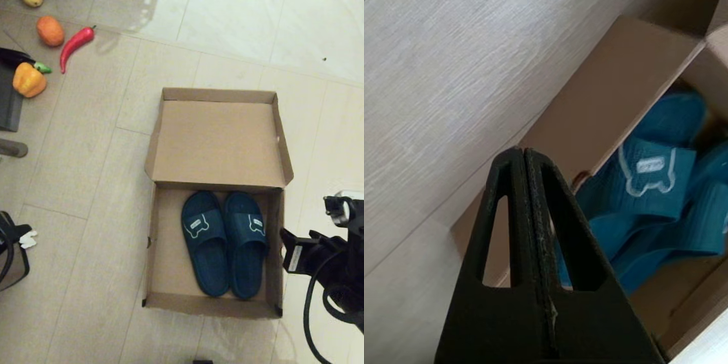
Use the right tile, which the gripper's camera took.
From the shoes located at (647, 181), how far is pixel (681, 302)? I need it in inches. roughly 8.8 in
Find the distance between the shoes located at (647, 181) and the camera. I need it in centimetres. 47.8 cm or so.
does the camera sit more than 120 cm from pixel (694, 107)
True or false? False
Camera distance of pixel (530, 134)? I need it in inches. Roughly 18.2 in.
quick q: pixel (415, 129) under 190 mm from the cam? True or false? False
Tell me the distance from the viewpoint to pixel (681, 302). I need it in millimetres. Approximately 607 mm.
